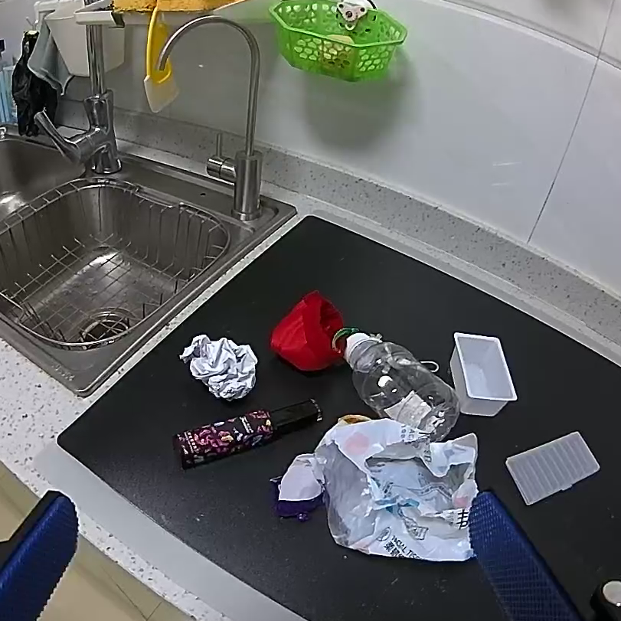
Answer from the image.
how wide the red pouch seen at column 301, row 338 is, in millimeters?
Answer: That'd be about 63 mm.
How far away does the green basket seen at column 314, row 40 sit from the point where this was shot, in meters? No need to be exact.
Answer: About 0.42 m from the camera.
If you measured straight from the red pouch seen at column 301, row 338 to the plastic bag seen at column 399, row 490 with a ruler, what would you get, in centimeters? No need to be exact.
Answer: My estimate is 16 cm.
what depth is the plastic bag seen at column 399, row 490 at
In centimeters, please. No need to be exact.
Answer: Close to 32 cm.
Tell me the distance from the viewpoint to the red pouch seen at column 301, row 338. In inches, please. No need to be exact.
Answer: Looks like 16 in.
